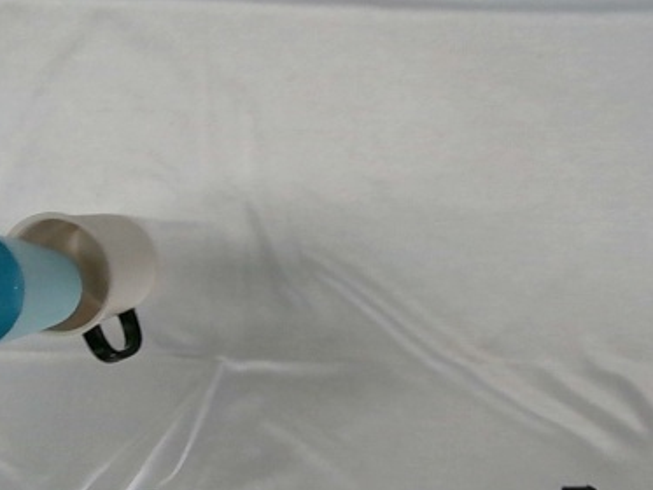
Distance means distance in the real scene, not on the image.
(1) Between pixel (604, 20) and pixel (652, 427), how far is it? Reply in plain English.
Solution: It's about 31.6 centimeters.
(2) Next, the distance between pixel (370, 107) and pixel (284, 291). Reply in plain English.
Solution: I'd say 16.2 centimeters.
(3) What depth does the camera see pixel (475, 403) at? Reply in plain English.
Solution: It's 53.0 centimeters away.
(4) Depth of pixel (284, 291) from the viewer? Reply in plain English.
Solution: Roughly 55.7 centimeters.
(5) Pixel (475, 403) from pixel (375, 382), distance? Reply in plain English.
Solution: 8.2 centimeters or so.
(6) Determine whether pixel (604, 20) is located at a distance greater than 60 centimeters from the camera. Reply YES or NO.
Solution: NO
